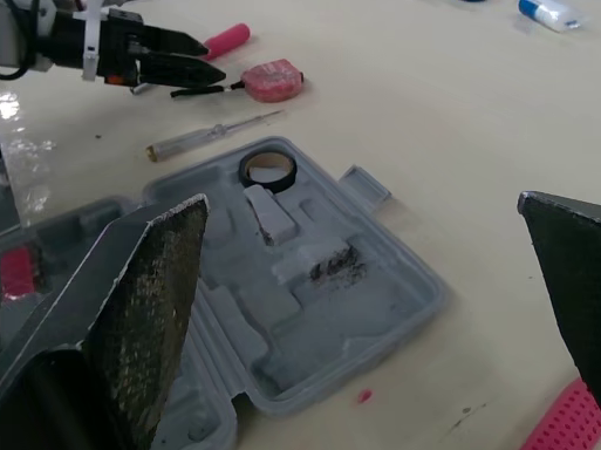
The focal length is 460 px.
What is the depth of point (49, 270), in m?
0.290
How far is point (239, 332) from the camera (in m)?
0.237
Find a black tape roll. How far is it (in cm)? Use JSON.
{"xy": [264, 157], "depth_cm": 36.0}
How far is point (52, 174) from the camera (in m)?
0.382
